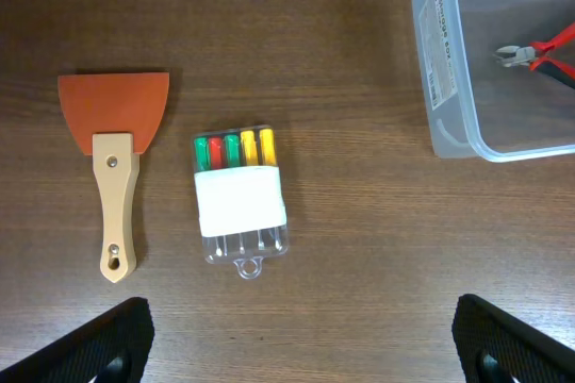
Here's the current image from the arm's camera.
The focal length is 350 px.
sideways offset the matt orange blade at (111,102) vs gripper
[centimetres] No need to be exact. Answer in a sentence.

The left/right displacement of the matt orange blade at (111,102) relative to the tool tip is 17 centimetres to the left.

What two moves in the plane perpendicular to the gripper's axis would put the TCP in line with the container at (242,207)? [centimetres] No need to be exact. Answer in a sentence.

In the gripper's frame, pointing the fingers straight at the container at (242,207) calls for a shift of 5 centimetres to the left and 6 centimetres down.

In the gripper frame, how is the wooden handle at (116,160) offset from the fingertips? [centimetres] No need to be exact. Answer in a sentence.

The fingertips will meet the wooden handle at (116,160) after a gripper-frame move of 16 centimetres to the left, 3 centimetres down and 21 centimetres forward.

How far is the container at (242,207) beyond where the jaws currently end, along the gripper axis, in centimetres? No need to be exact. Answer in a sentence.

The along-axis distance from the fingertips to the container at (242,207) works out to 18 centimetres.

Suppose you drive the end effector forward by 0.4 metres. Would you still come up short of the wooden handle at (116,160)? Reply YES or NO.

NO

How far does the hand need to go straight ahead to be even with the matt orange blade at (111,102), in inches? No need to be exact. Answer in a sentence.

Depth-wise, along the approach, the matt orange blade at (111,102) lies in front of the fingers by 9 inches.

